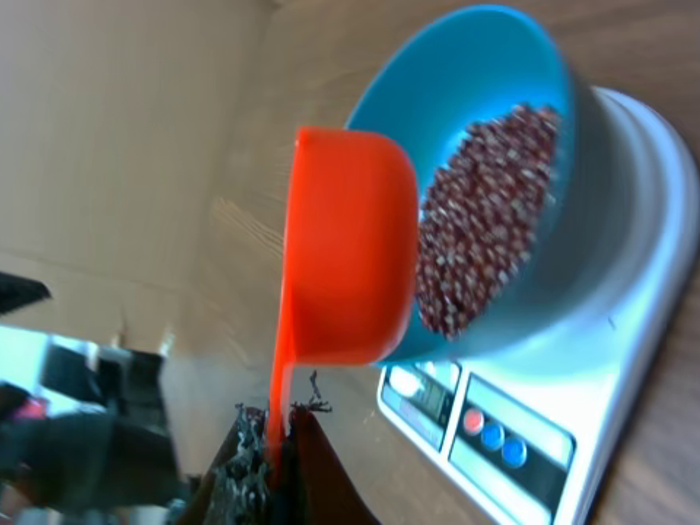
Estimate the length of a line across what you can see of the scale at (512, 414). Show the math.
True size ≈ 19.3 cm
Edges: (456, 483), (695, 165)
Apparent size = √((695 - 456)² + (483 - 165)²) = 398 px
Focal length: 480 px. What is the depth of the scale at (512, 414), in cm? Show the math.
Distance from the camera = focal length × true size / apparent size = 480 × 19.3 / 398 = 23.3 cm
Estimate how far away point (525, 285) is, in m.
0.160
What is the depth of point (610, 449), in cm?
20.3
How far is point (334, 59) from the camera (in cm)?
59.7
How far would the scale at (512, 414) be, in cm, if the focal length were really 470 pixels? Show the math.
Distance from the camera = focal length × true size / apparent size = 470 × 19.3 / 398 = 22.8 cm
